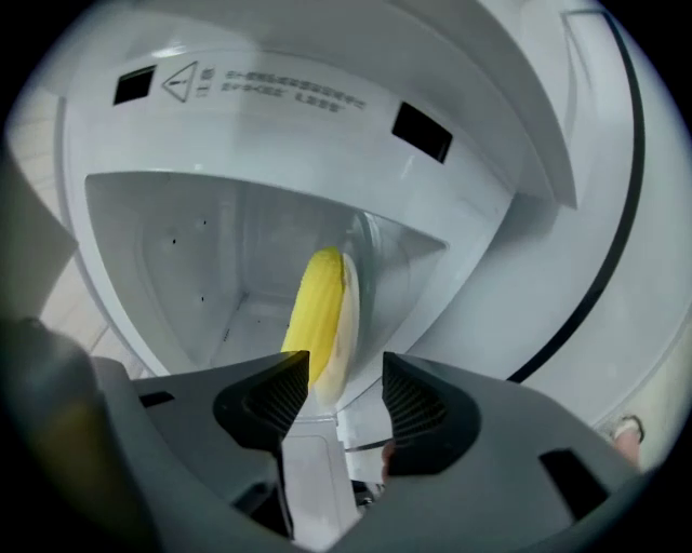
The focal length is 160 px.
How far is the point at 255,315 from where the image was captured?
1.114 feet

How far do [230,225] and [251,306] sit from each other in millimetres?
189

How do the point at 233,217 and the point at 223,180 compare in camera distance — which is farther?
the point at 233,217

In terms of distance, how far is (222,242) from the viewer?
0.852 ft

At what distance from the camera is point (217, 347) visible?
0.240m

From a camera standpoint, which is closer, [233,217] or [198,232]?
[198,232]

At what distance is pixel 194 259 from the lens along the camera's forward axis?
0.628 ft

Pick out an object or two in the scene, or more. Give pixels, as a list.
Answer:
- microwave (174, 260)
- corn (316, 314)

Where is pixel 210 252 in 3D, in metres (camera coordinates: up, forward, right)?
(0.039, 0.230, -0.230)

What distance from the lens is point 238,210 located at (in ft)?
0.932

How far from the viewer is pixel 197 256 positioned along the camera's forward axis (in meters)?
0.197

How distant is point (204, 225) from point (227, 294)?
16.3 centimetres

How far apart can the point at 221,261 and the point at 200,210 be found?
0.115m

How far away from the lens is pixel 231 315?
306 millimetres

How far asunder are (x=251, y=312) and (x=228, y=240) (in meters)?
0.167

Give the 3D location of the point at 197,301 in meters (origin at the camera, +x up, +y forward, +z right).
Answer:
(-0.044, 0.210, -0.240)

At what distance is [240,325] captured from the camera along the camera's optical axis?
301 mm
